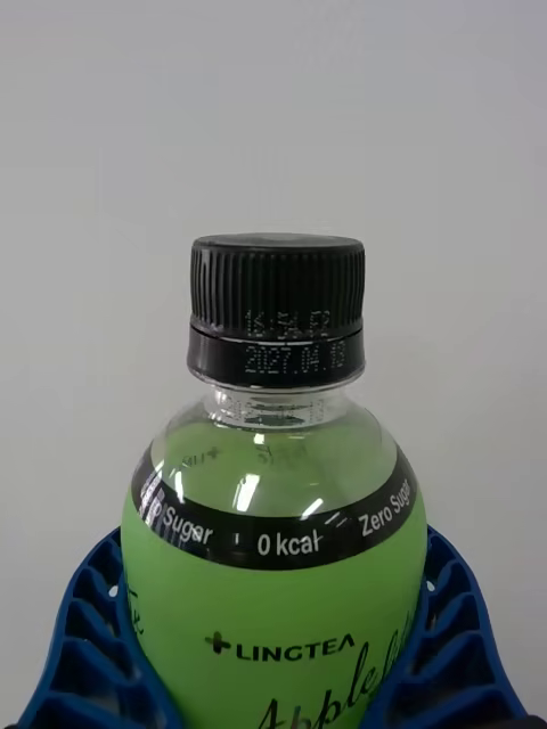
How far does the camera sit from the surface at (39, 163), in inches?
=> Roughly 9.9 in
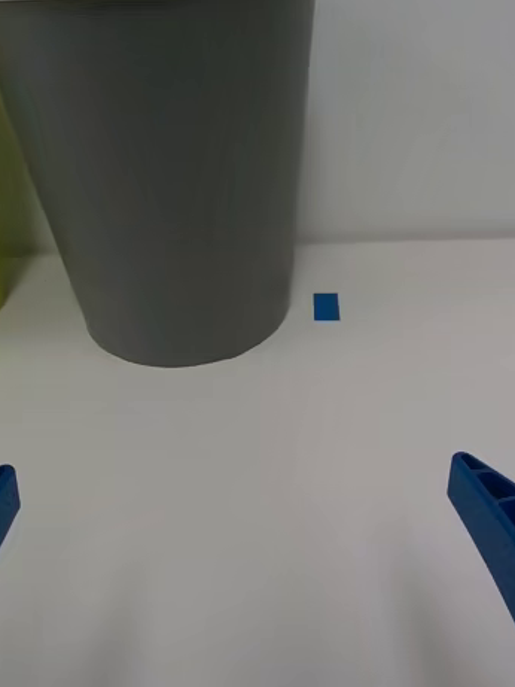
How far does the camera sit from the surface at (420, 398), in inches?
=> Roughly 14.4 in
